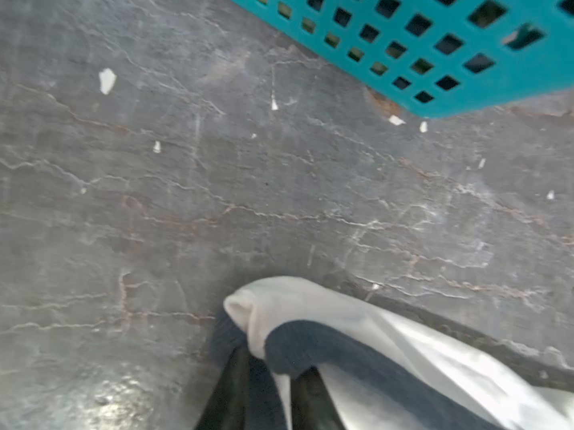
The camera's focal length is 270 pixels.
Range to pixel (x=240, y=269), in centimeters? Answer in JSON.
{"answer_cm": 10.9}
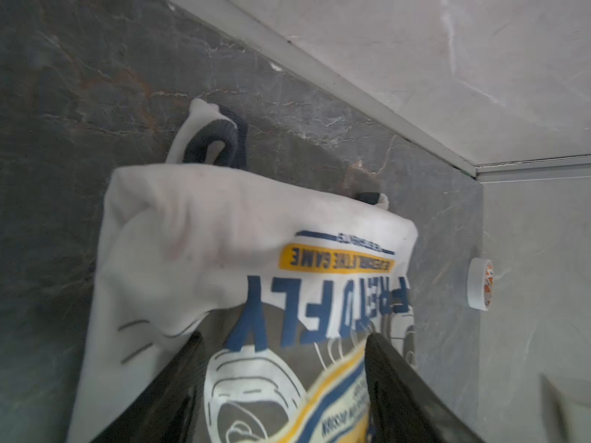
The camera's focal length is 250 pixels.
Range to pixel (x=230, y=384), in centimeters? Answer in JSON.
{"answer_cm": 9.8}
